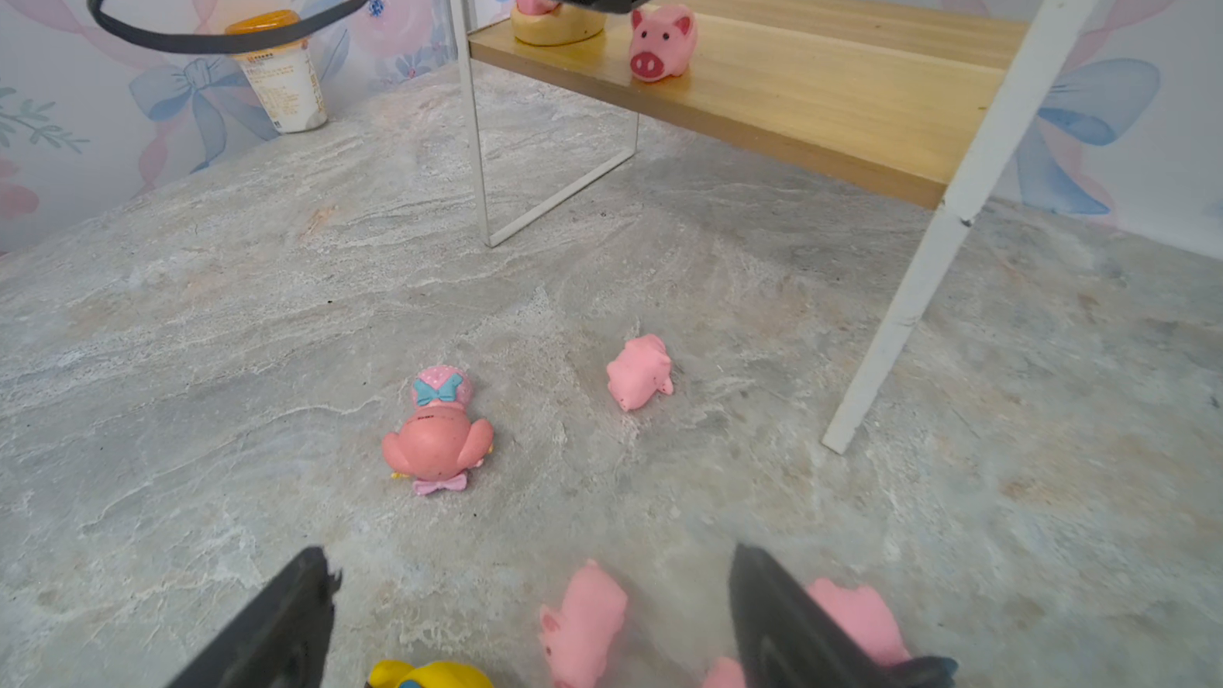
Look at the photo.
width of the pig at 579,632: 30 millimetres.
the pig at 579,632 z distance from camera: 211 millimetres.
